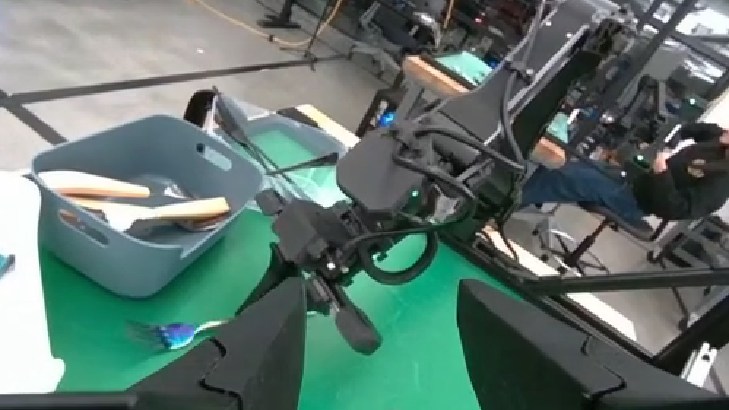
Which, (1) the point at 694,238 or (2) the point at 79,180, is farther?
(1) the point at 694,238

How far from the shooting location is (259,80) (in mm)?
3302

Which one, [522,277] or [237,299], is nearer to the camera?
[237,299]

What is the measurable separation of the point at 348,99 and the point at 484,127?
357.5 cm

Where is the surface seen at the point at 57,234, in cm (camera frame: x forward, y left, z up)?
(36.6, 24.7, -2.4)

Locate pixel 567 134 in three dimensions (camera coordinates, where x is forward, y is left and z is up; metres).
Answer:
(2.328, -0.971, 0.335)

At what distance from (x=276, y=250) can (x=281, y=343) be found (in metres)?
0.359

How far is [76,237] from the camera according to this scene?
36.3cm

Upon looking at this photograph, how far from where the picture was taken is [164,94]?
252.8 cm

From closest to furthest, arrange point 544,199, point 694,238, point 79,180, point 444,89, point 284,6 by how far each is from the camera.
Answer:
point 79,180 → point 444,89 → point 544,199 → point 694,238 → point 284,6

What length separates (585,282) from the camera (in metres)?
0.724

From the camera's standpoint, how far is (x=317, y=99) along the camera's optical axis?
11.689 feet

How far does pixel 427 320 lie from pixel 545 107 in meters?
0.299

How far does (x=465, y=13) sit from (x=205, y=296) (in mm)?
4493

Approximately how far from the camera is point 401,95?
2852 mm

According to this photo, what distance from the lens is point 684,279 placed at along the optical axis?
2.225ft

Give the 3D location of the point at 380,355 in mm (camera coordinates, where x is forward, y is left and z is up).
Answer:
(498, -17, -159)

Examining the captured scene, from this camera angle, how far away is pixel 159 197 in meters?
0.469

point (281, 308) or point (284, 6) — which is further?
point (284, 6)

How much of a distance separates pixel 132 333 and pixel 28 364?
4.07 inches

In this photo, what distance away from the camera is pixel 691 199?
2.185m

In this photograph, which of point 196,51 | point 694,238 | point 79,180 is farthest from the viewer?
point 694,238

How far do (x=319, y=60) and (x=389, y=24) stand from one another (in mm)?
843
